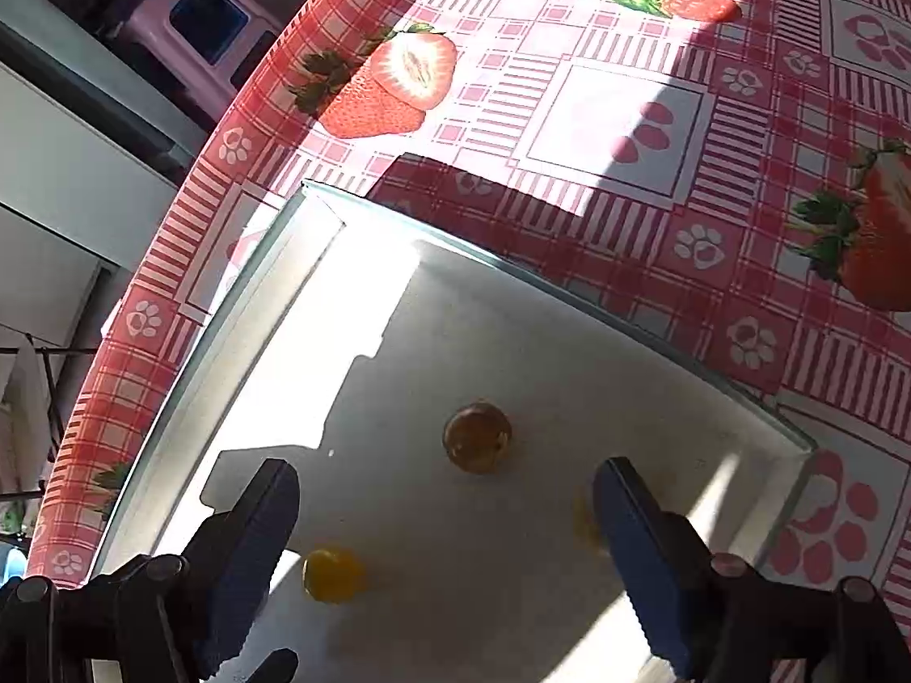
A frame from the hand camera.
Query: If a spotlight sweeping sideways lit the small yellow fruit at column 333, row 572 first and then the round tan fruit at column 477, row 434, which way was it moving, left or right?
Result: Right
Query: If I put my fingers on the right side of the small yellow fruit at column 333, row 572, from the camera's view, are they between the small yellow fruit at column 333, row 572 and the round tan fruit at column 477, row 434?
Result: Yes
